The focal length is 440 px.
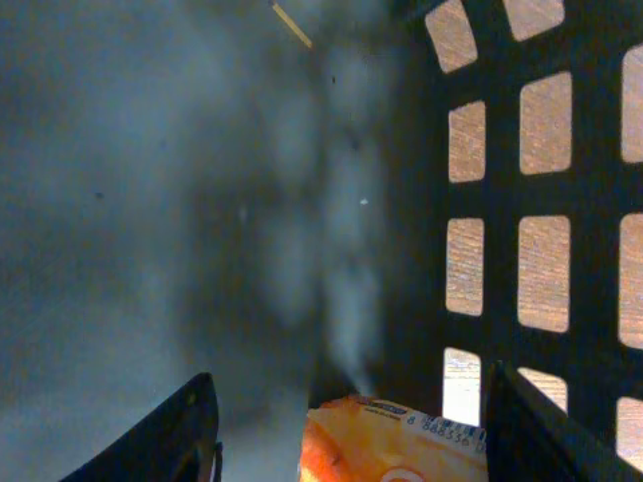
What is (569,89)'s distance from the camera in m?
0.093

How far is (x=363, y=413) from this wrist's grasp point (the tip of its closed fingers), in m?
0.015

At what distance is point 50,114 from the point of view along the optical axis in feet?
0.318

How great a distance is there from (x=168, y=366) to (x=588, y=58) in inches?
4.69

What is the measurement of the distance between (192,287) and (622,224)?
0.098m

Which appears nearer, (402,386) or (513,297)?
(513,297)

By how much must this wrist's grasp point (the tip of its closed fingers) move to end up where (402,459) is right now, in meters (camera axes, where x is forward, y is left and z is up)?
(-0.005, -0.014, -0.012)

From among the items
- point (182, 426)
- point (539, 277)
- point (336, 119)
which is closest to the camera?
point (182, 426)

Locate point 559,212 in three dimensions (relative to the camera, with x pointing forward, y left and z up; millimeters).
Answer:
(96, -54, 7)

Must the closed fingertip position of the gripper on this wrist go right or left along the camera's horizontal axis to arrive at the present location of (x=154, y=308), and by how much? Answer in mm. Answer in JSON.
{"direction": "left", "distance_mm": 44}

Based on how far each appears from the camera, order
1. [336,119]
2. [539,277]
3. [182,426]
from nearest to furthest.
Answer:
[182,426] → [539,277] → [336,119]

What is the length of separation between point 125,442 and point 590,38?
0.115m

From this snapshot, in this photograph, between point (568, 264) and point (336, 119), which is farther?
point (336, 119)

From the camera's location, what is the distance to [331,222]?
127 millimetres

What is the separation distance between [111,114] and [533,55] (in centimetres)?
9.9

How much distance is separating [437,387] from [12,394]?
4.16 inches

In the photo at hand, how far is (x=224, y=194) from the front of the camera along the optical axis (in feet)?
0.373

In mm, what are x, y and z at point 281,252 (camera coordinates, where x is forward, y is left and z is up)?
(121, 11, -3)

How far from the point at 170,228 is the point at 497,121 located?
8.6 centimetres

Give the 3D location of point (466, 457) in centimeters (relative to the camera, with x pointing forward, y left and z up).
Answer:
(8.7, -3.0, -4.4)

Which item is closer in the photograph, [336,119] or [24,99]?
[24,99]

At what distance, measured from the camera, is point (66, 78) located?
0.098m

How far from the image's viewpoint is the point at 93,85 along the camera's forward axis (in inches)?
3.93

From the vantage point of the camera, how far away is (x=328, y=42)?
0.123 metres

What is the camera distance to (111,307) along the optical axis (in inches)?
4.06

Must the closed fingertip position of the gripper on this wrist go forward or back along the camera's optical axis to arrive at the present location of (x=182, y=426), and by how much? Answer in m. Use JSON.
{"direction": "back", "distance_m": 0.020}

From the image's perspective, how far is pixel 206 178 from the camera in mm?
112
